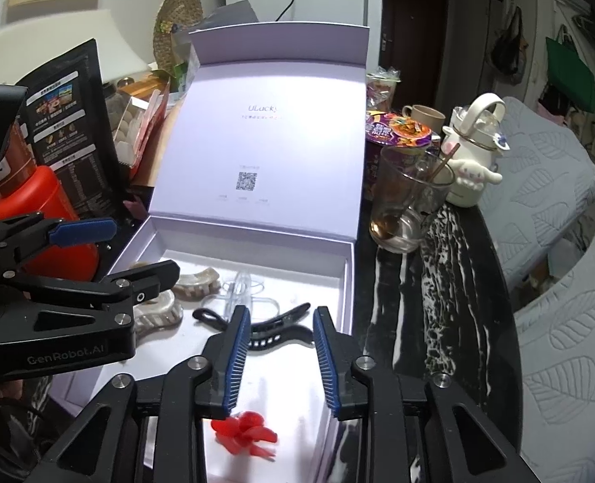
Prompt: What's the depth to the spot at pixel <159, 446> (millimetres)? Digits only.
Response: 39

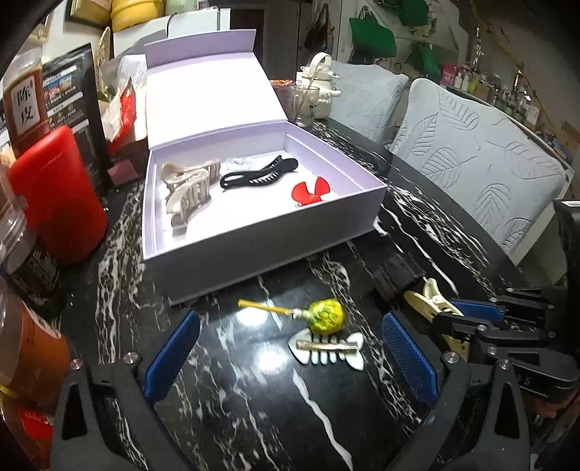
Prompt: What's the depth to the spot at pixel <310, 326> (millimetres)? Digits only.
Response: 147

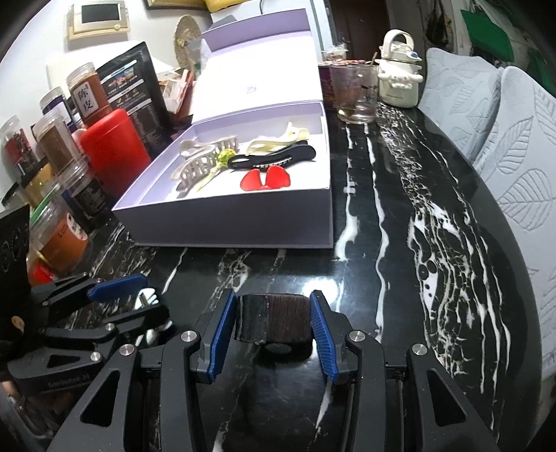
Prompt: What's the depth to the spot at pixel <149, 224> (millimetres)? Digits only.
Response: 188

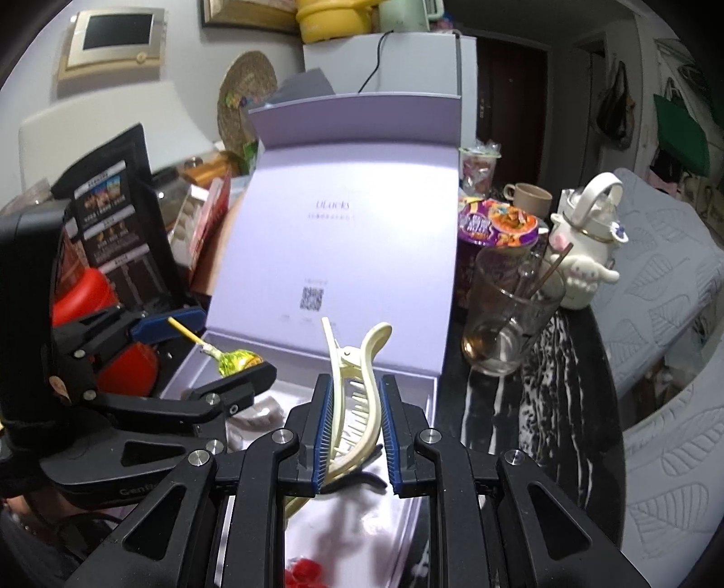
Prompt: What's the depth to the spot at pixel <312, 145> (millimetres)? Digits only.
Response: 268

